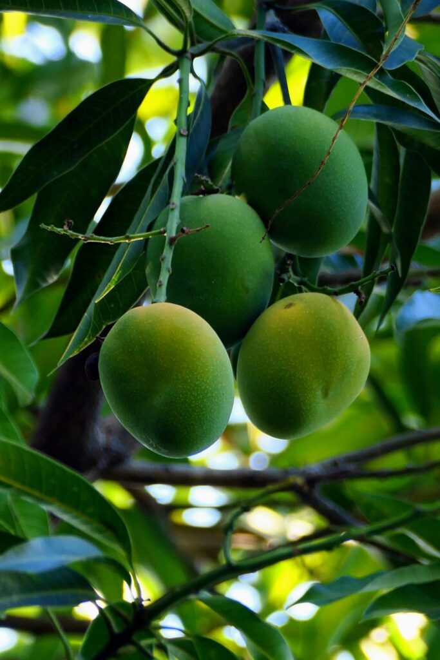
**Question:** Tell me the distance between pixel (102, 252) and pixel (238, 171).
A) 115 millimetres B) 233 millimetres C) 963 millimetres D) 474 millimetres
**Answer:** A)

**Question:** Estimate how far from the lens the yellow-green mango at (218, 265) is.
A) 746 millimetres B) 3039 millimetres C) 6132 millimetres D) 1506 millimetres
**Answer:** A)

**Question:** Find the distance between pixel (324, 305) and the camera.
A) 376 millimetres B) 773 millimetres
**Answer:** B)

